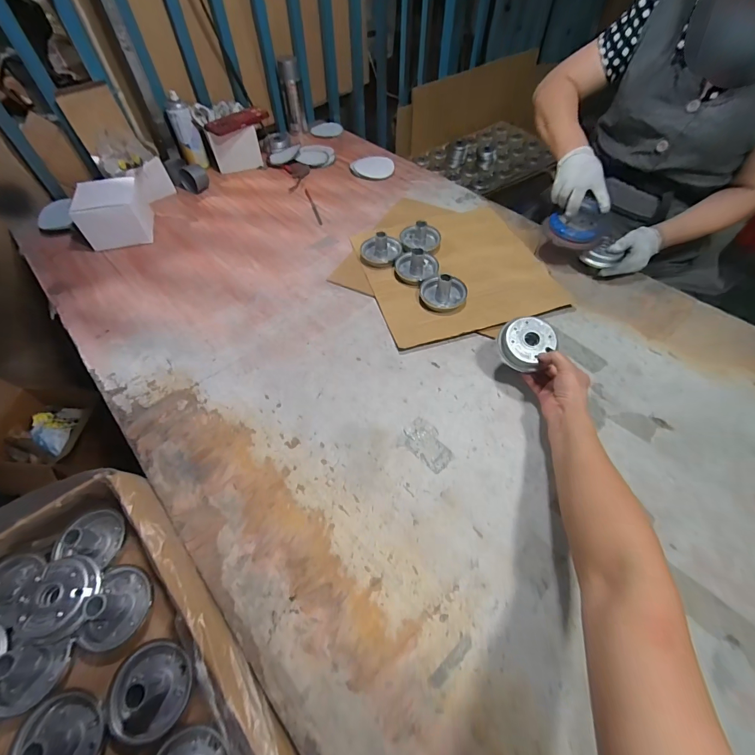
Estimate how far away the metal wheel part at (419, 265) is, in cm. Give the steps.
Edge pixels: (393, 267), (439, 267)
Real size: about 9.6 cm
Size in pixels = 439 - 393 = 46 px
Focal length: about 360 px
Distance from the camera = focal length * real size / size in pixels = 360 * 9.6 / 46 = 75.1 cm
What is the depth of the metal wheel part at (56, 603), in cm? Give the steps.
Edge pixels: (93, 559), (16, 638)
Real size: about 13.4 cm
Size in pixels = sqrt((93 - 16)^2 + (638 - 559)^2) = 110 px
Distance from the camera = focal length * real size / size in pixels = 360 * 13.4 / 110 = 43.9 cm
